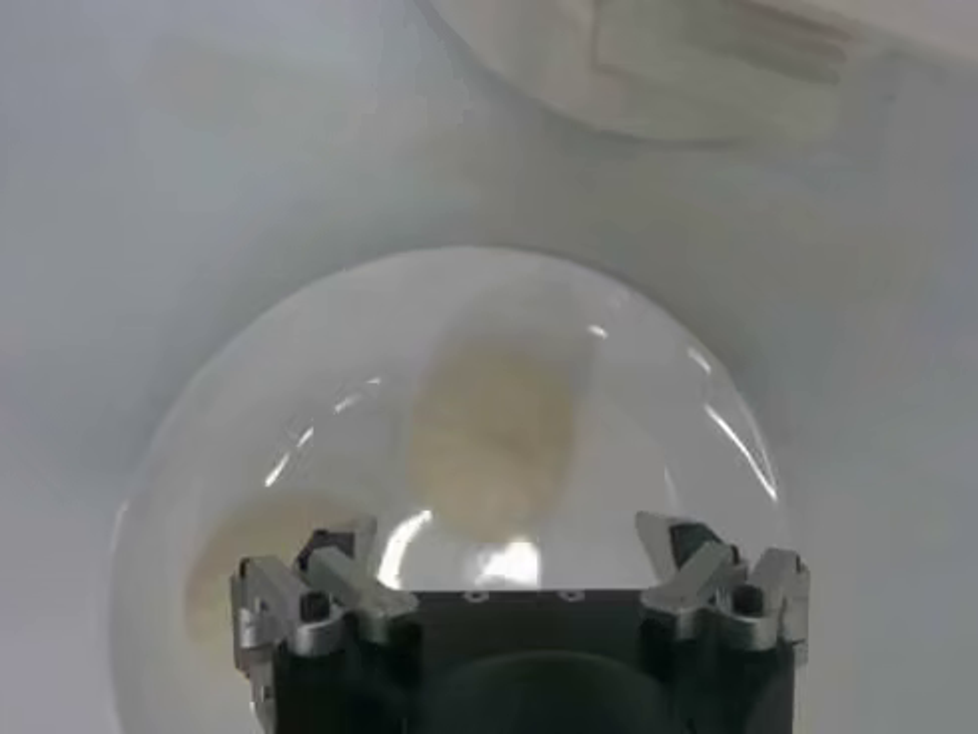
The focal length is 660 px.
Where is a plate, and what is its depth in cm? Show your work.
Pixel: (288, 429)
Edge pixels: (112, 566), (711, 357)
Size in the image = sqrt((711 - 112)**2 + (566 - 357)**2) = 634 px
Actual size ~ 27.8 cm
Depth = focal length * actual size / size in the image = 660 * 27.8 / 634 = 28.9 cm
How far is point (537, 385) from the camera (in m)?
0.304
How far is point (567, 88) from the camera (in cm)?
30.7
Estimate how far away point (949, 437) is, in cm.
33.3
